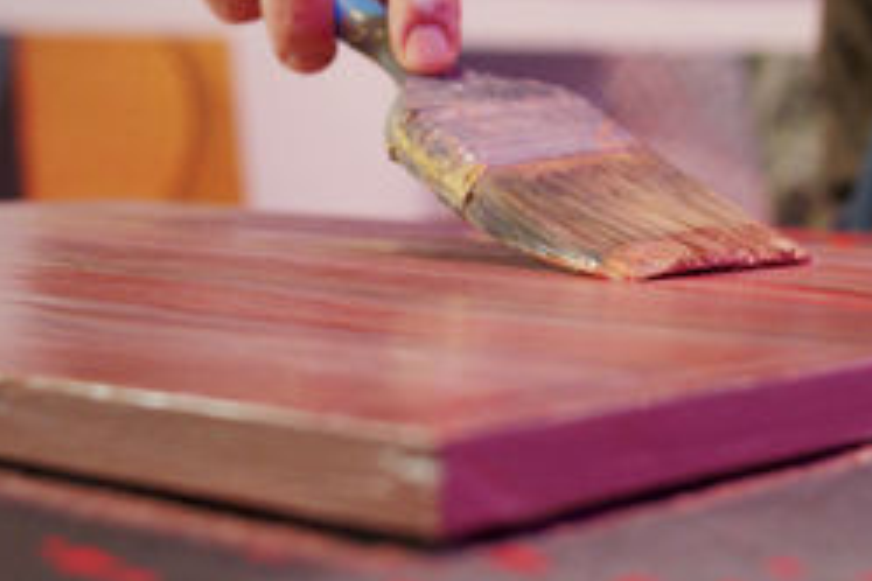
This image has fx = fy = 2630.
the paintbrush camera range (inches) = 26.1
